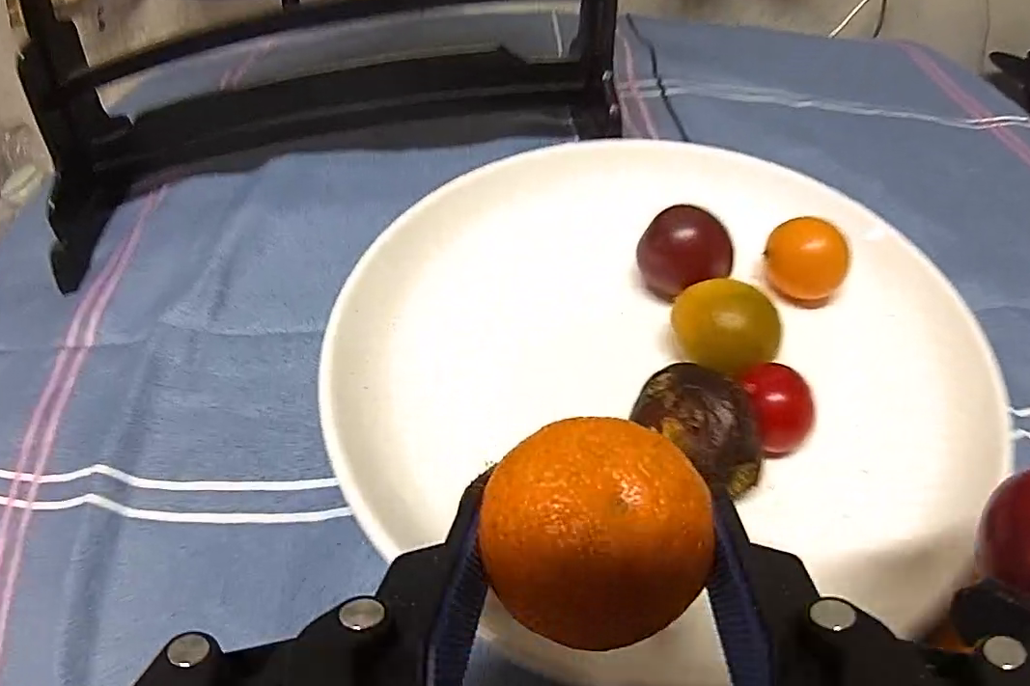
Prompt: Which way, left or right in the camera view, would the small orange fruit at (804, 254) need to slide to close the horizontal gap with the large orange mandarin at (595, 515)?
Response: left

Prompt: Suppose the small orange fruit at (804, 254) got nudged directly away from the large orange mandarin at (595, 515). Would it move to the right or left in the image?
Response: right

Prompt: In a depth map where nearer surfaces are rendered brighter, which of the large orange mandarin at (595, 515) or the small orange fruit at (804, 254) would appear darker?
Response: the small orange fruit

